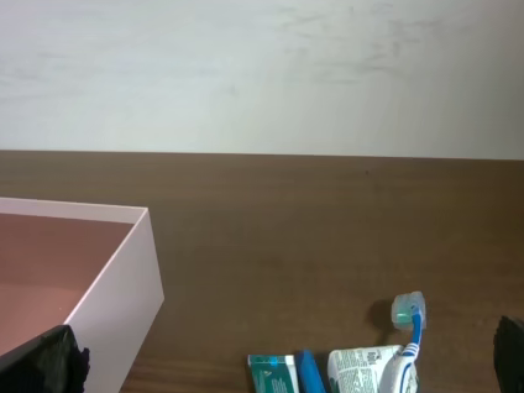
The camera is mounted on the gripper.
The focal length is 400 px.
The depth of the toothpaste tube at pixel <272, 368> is 27.6 cm.
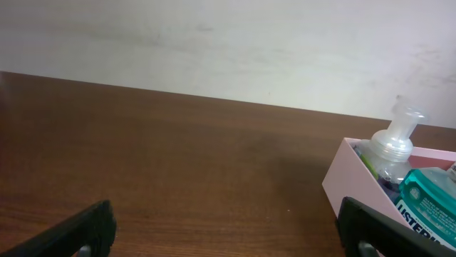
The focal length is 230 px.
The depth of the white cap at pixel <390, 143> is 26.6 cm.
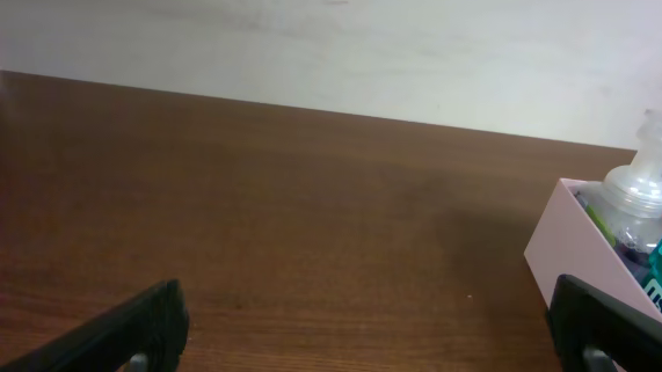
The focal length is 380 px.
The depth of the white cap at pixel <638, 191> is 26.4 cm.
